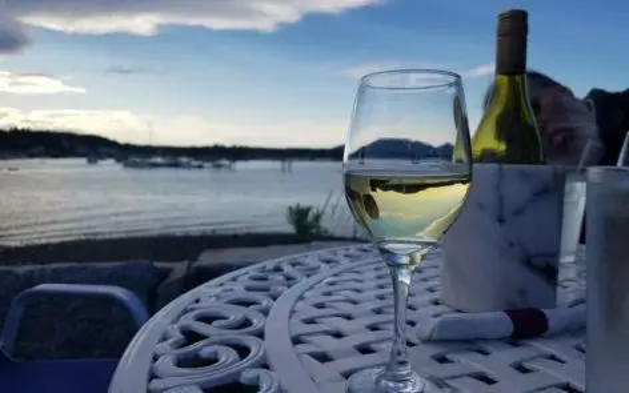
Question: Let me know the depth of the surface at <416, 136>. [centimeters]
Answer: 74.6 cm

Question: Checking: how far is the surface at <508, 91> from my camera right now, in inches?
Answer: 39.9 in

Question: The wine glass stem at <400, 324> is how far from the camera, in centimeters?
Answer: 71.3 cm

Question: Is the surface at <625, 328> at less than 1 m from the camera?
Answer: yes

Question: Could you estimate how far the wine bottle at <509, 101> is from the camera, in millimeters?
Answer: 1017 mm

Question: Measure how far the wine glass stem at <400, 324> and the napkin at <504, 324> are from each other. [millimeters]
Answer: 136 mm

